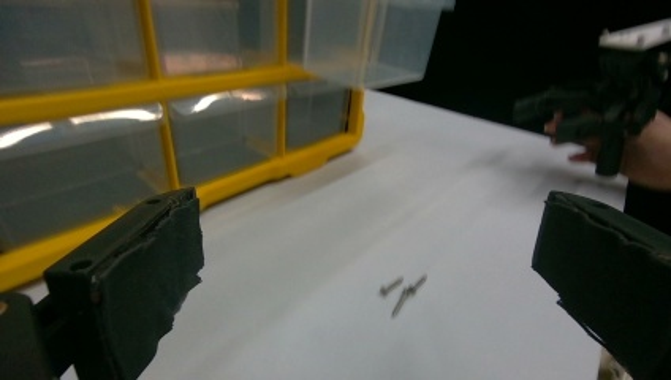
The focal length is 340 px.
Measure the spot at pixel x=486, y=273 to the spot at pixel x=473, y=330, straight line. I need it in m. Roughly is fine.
Approximately 0.07 metres.

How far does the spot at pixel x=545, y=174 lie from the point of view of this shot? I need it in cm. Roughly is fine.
Approximately 46 centimetres.

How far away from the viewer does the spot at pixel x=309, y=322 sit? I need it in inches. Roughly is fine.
Approximately 9 inches.

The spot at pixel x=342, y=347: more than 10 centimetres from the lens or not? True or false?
True.

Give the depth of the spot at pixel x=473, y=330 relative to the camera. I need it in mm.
Approximately 228 millimetres.

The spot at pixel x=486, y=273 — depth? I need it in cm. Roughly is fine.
Approximately 28 centimetres.

